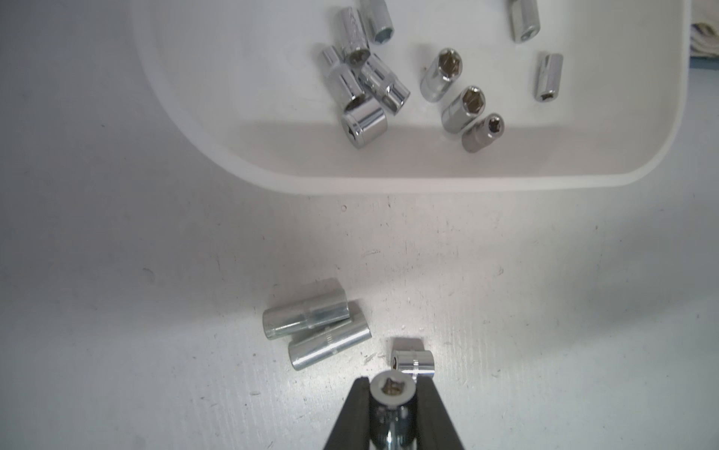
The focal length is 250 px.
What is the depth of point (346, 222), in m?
0.161
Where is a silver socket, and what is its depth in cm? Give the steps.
Pixel: (443, 72)
Opposite edges: (429, 66), (451, 83)
Apparent size = √((451 - 429)² + (83 - 66)²) = 28 px
Real size ≈ 1.7 cm
Distance = focal length · real size / apparent size = 250 · 1.7 / 28 = 15.2 cm
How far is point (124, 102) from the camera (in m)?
0.132
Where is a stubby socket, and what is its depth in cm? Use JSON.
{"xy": [375, 74], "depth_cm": 15.4}
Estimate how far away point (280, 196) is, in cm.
15.1
